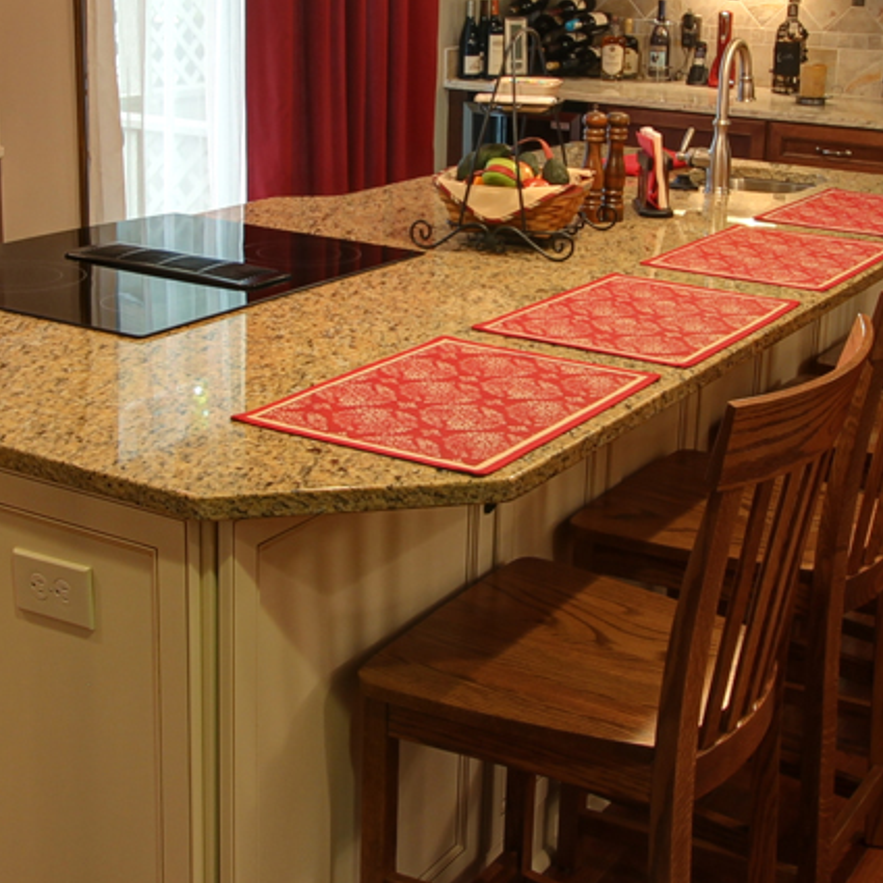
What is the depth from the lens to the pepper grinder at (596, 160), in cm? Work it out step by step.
Opposite edges: (596, 110), (593, 223)
True size parallel to the image plane ~ 21.5 cm
Size in the image = sqrt((596 - 593)**2 + (223 - 110)**2) = 113 px
Focal length ~ 1690 px
Distance from the camera = focal length * true size / size in the image = 1690 * 21.5 / 113 = 321.5 cm
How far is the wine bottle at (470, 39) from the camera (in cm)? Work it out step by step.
Opposite edges: (474, 0), (471, 78)
True size parallel to the image plane ~ 28.1 cm
Size in the image = sqrt((474 - 471)**2 + (78 - 0)**2) = 78 px
Distance from the camera = focal length * true size / size in the image = 1690 * 28.1 / 78 = 608.8 cm
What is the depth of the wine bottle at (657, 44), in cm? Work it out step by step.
Opposite edges: (661, 0), (658, 81)
True size parallel to the image plane ~ 30.0 cm
Size in the image = sqrt((661 - 658)**2 + (81 - 0)**2) = 81 px
Distance from the camera = focal length * true size / size in the image = 1690 * 30.0 / 81 = 625.9 cm
